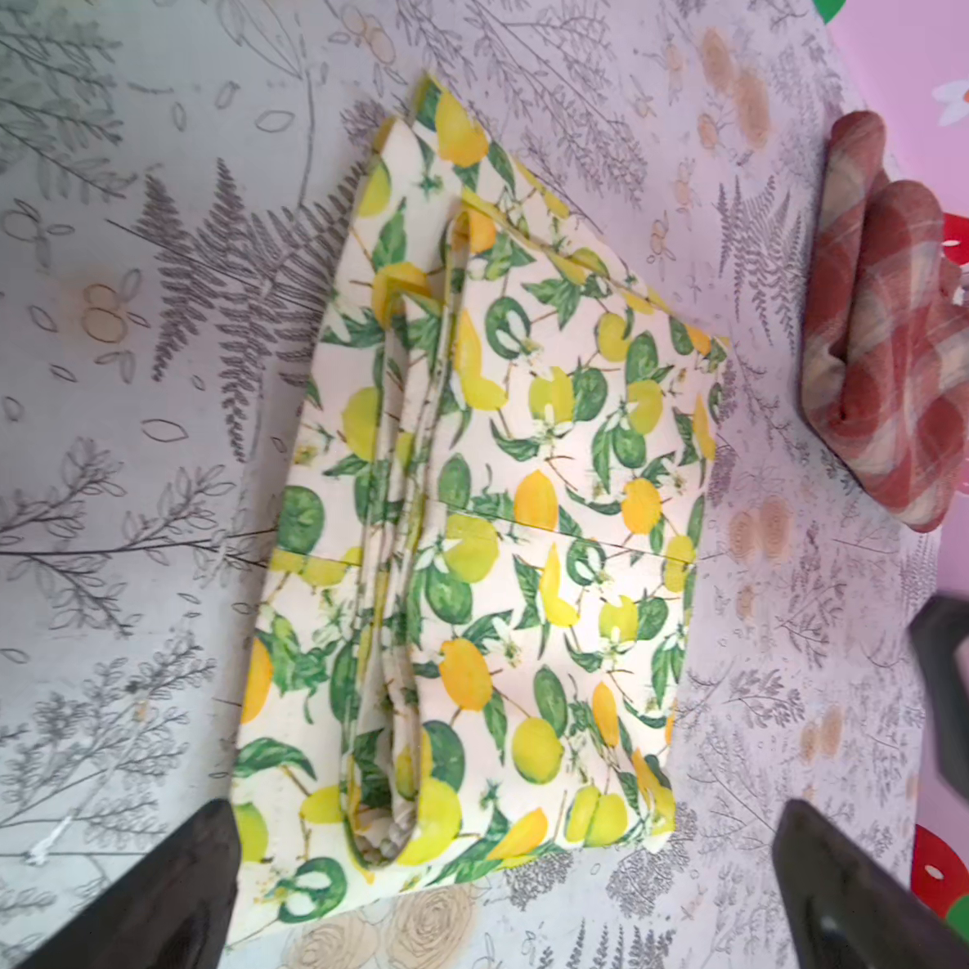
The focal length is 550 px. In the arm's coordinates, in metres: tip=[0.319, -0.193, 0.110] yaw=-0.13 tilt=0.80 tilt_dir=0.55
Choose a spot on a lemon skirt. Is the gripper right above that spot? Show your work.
Lemon skirt: at (469, 656)
Where the gripper would land: (311, 698)
Offset right in the image ≈ 0.050 m
Offset up in the image ≈ 0.006 m
Image right, in the arm's axes = (cos(yaw), sin(yaw)) = (cos(-0.13), sin(-0.13)) = (0.992, -0.130)
Image up, in the arm's axes = (-sin(yaw), cos(yaw)) = (0.130, 0.992)
Move = offset right · image right + offset up · image up = 0.050 · (0.992, -0.130) + 0.006 · (0.130, 0.992) = (0.050, -0.001) m
Target = tip + move = (0.319, -0.193) + (0.050, -0.001) = (0.369, -0.194) m
Length of the move = √(0.050² + (-0.001)²) = 0.050 m
Lined up (within 0.02 m)? 0.050 ≥ 0.02, so no
